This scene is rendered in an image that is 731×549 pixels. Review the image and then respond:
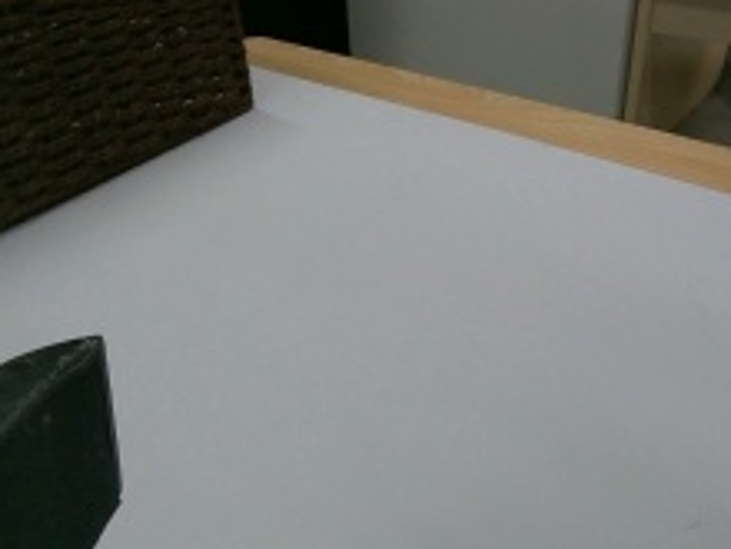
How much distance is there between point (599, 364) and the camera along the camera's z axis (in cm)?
30.8

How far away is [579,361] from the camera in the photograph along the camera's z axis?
31.0cm

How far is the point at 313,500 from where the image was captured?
26.4 centimetres

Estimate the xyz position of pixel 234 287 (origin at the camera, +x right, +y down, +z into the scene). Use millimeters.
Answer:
(-68, 7, 377)

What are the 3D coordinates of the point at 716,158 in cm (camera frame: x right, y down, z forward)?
(23.4, -7.7, 47.9)

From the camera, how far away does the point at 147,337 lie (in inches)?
13.83

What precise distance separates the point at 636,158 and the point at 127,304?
13.38 inches

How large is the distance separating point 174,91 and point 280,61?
0.610 feet

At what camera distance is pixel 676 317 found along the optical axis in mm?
326

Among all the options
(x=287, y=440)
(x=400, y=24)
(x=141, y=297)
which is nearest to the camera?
(x=287, y=440)

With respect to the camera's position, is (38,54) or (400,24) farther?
(400,24)

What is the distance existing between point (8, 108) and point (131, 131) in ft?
0.262

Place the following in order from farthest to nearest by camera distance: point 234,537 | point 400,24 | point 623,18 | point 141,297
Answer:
1. point 400,24
2. point 623,18
3. point 141,297
4. point 234,537

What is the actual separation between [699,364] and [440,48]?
4.883 ft

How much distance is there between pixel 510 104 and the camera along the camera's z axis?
575 mm

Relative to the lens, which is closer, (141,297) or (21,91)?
(141,297)

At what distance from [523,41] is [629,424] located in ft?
4.678

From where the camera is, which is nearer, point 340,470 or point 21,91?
point 340,470

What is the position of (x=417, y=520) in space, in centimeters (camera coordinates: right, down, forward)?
(1.8, 8.8, 25.3)

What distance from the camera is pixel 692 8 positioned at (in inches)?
54.07

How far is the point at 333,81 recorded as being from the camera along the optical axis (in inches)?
24.52

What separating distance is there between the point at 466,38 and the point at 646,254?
4.492ft

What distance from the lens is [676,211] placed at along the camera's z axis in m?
0.398
